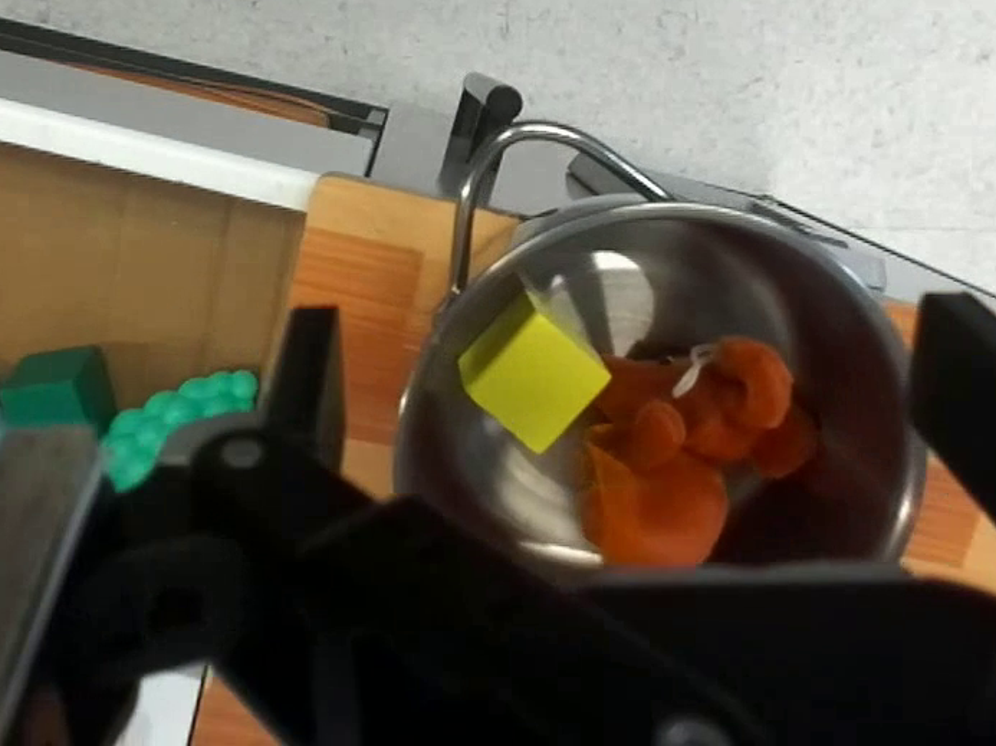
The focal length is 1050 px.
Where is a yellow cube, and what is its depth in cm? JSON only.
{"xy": [533, 375], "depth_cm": 29.5}
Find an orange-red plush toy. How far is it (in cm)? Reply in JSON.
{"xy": [719, 407], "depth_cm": 29.0}
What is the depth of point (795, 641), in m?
0.091
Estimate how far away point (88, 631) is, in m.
0.090
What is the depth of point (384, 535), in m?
0.098
